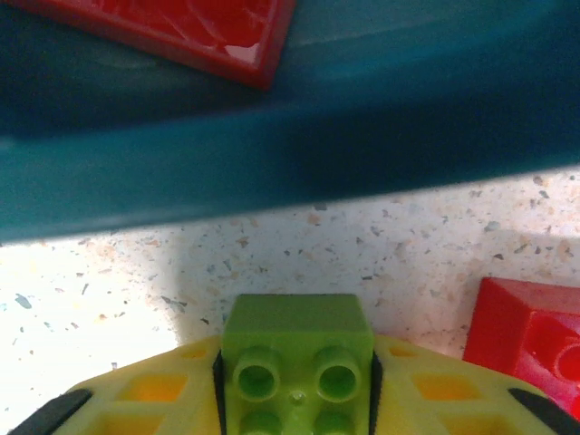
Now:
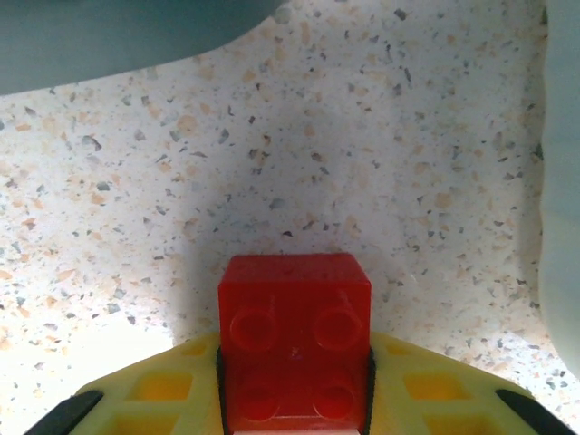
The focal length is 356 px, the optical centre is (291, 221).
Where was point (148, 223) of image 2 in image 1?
[361, 243]
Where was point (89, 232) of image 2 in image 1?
[301, 251]
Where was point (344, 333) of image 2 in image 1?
moved
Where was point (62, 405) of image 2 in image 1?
on the gripper
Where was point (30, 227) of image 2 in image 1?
[243, 246]
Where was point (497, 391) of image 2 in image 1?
on the gripper
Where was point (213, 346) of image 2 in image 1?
on the gripper
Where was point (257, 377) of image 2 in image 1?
on the gripper
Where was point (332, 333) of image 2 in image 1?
moved
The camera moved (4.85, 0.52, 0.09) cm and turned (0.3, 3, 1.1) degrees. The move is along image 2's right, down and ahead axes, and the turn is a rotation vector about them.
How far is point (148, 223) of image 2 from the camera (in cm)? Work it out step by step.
Match in image 1: (361, 243)
Lens distortion: small
Corrected for the turn = (361, 243) rotated by (-0.3, -3, -1.1) degrees = (342, 244)
Disparity in x = 342 - 148 = 194 px
Pixels from centre = 342 - 291 = 51 px
Depth = (focal length * move right - pixels from centre * move ahead) / disparity = (356 * 4.85 - 51 * 0.09) / 194 = (1726.6 - 4.59) / 194 = 1722.01 / 194 = 8.9 cm
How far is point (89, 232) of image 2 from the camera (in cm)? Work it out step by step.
Match in image 1: (301, 251)
Lens distortion: small
Corrected for the turn = (301, 251) rotated by (-0.3, -3, -1.1) degrees = (283, 253)
Disparity in x = 283 - 89 = 194 px
Pixels from centre = 283 - 291 = -8 px
Depth = (focal length * move right - pixels from centre * move ahead) / disparity = (356 * 4.85 - (-8) * 0.09) / 194 = (1726.6 - (-0.72)) / 194 = 1727.32 / 194 = 8.9 cm
